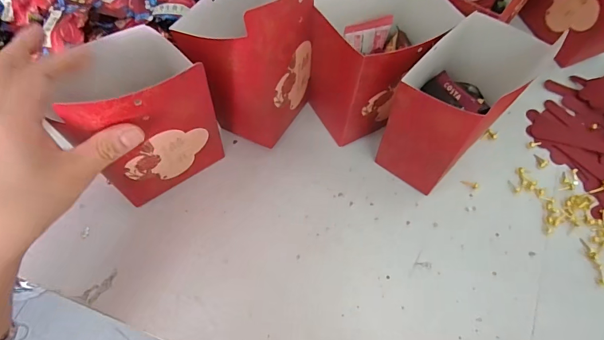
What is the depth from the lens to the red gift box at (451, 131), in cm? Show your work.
Opposite edges: (566, 33), (417, 190)
Physical span across the line of sight ≈ 20.0 cm
Span in pixels = √((566 − 417)² + (190 − 33)²) = 216 px
Focal length ≈ 360 px
Distance from the camera = focal length × physical span ÷ span in pixels = 360 × 20.0 ÷ 216 = 33.3 cm
